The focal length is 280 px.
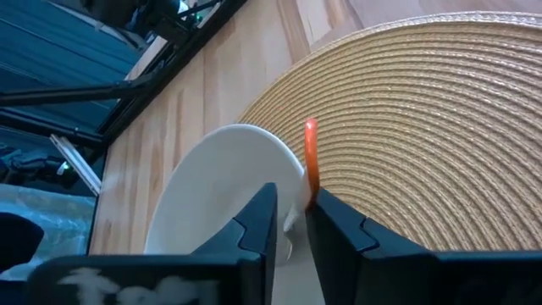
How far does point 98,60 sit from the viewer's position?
2.798m

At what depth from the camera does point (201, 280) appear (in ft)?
0.109

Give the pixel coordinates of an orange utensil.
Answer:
(311, 161)

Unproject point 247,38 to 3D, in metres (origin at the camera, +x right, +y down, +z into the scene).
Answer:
(-0.029, -0.139, 0.337)

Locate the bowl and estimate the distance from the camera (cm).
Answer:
[222,191], 23.7 cm

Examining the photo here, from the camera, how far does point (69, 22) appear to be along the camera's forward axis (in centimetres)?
271.5

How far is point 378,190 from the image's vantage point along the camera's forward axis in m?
0.170

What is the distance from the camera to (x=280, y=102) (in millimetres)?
255

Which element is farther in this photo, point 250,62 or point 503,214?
point 250,62

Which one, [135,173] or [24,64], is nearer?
[135,173]

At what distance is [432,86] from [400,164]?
0.165 feet

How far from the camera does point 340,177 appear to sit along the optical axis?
0.626ft

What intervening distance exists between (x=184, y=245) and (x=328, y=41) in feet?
0.703

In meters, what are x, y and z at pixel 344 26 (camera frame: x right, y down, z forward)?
(0.062, -0.105, 0.230)

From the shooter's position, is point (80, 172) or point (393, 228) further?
point (80, 172)

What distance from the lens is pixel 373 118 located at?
185 mm

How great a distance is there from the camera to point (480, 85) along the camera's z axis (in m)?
0.147

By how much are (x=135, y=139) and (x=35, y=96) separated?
174mm

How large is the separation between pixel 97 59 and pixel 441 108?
3365 mm
